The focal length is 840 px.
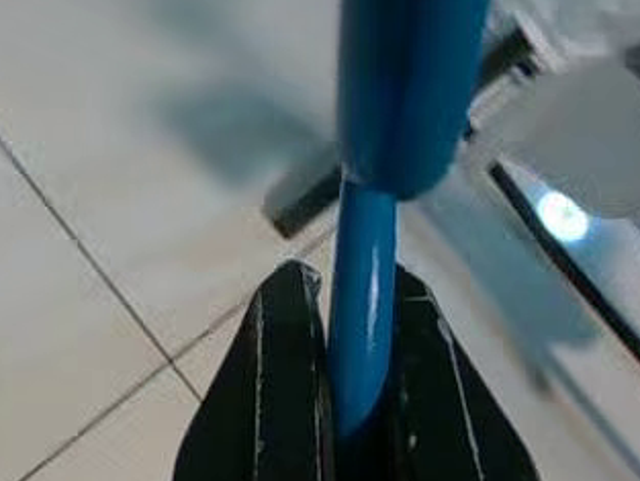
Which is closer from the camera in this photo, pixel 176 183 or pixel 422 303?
pixel 422 303

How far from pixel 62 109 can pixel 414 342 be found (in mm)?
756

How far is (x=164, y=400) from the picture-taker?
73.4cm

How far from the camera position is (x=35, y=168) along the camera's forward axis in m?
0.76

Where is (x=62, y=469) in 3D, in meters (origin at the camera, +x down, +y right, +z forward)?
(0.187, -0.212, 0.686)

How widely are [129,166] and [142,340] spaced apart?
0.549ft

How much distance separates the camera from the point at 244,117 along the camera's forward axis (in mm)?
849

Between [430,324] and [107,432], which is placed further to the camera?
[107,432]

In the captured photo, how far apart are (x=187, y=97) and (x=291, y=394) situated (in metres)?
0.78

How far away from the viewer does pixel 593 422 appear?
0.88m

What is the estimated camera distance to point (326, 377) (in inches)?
3.22

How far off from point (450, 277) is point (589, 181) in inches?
10.20

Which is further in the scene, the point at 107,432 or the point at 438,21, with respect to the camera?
the point at 107,432

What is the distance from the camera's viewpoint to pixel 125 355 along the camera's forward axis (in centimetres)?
73.3

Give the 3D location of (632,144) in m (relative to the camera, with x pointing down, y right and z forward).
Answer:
(-0.069, 0.223, 0.605)

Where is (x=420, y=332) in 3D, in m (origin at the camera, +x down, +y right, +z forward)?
(0.009, 0.010, 0.085)

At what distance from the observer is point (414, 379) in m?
0.08

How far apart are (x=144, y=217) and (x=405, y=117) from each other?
725 mm

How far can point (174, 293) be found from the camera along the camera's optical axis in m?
0.77

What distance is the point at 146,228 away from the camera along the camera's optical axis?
0.78 metres
